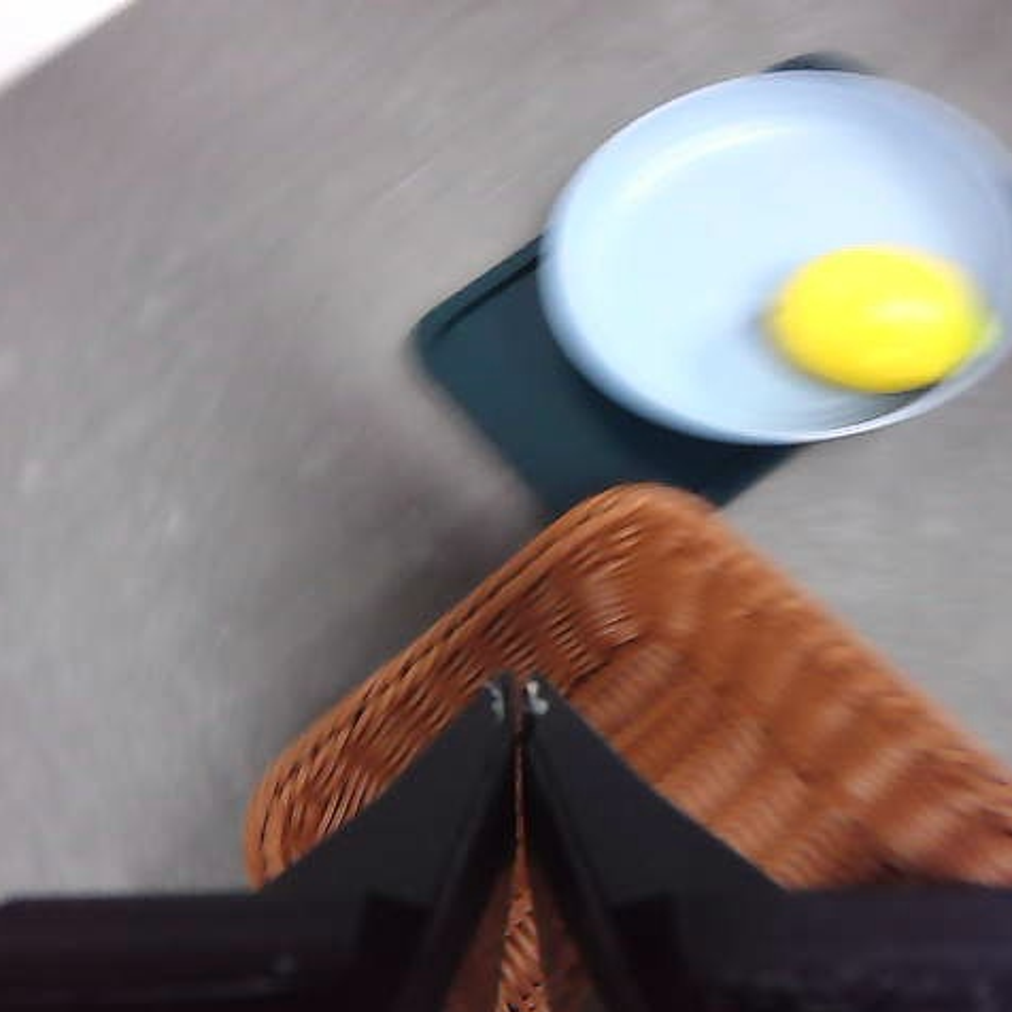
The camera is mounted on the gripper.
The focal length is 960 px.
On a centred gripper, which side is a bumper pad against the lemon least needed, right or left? left
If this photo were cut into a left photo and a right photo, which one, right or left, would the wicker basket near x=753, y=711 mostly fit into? right
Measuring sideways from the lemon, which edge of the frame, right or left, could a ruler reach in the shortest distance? right
